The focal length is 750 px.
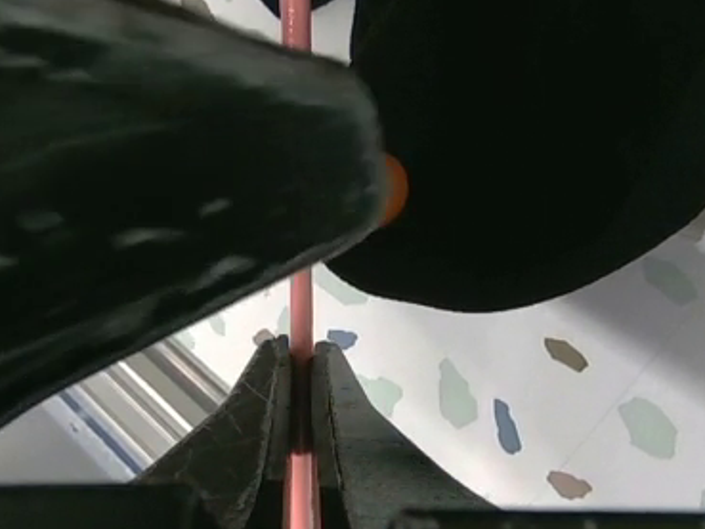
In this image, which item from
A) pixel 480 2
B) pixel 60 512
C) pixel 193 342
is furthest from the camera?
pixel 193 342

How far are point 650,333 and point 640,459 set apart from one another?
0.033 meters

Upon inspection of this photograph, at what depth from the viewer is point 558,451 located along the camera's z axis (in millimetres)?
185

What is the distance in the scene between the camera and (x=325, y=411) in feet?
0.339

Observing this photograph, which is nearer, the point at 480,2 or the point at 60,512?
the point at 60,512

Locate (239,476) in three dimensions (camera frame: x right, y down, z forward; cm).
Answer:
(-1.2, 2.3, 8.1)

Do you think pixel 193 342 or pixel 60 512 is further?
pixel 193 342

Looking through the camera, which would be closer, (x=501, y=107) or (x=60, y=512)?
(x=60, y=512)

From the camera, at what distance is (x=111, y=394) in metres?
0.333

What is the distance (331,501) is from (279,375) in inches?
1.95

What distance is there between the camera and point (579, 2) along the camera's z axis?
0.126m

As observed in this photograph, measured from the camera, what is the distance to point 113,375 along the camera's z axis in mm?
325

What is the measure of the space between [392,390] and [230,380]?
0.249ft

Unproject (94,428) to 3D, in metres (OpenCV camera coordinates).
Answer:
(-0.126, 0.080, 0.358)

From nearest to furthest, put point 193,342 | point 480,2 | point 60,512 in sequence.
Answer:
1. point 60,512
2. point 480,2
3. point 193,342

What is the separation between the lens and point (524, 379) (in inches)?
7.15

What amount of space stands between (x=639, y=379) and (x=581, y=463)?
31 millimetres

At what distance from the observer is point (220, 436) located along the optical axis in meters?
0.094

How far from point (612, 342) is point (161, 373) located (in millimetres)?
192

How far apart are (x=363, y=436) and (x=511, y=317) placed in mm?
89

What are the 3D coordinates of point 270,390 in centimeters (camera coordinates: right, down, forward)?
(-1.2, 1.9, 11.2)

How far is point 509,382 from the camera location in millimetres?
185

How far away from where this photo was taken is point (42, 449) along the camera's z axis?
0.416 m
